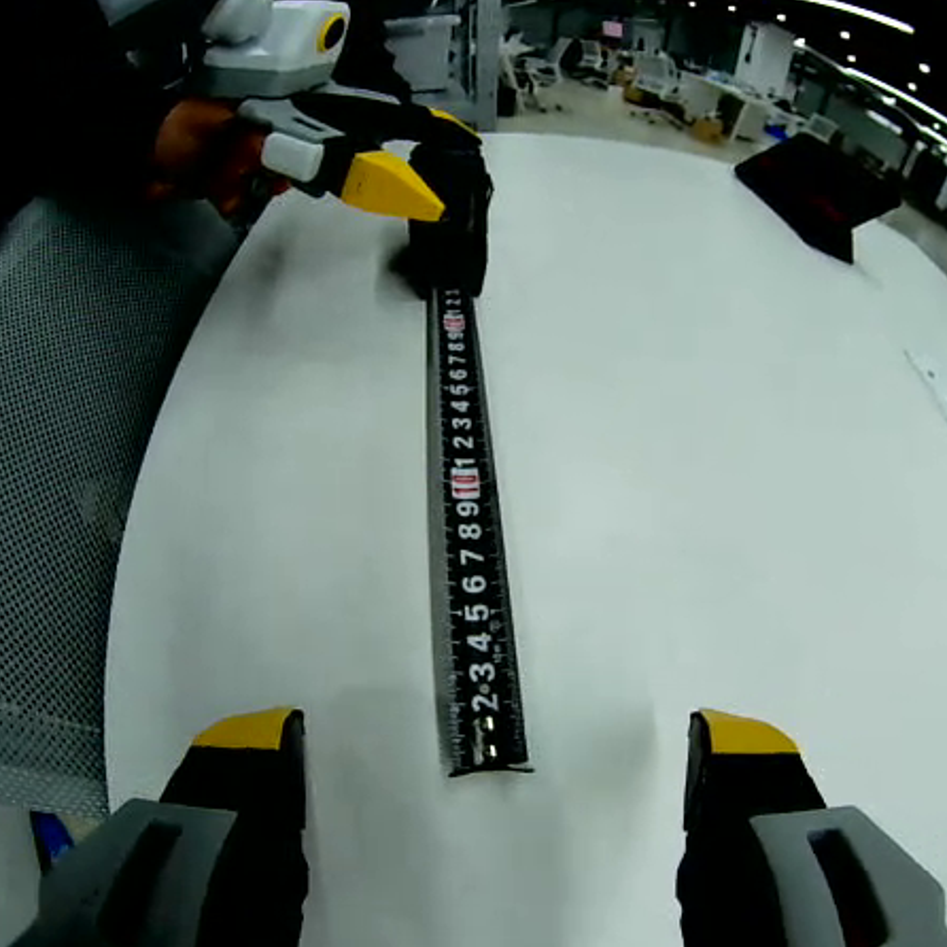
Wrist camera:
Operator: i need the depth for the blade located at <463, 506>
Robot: 17 centimeters
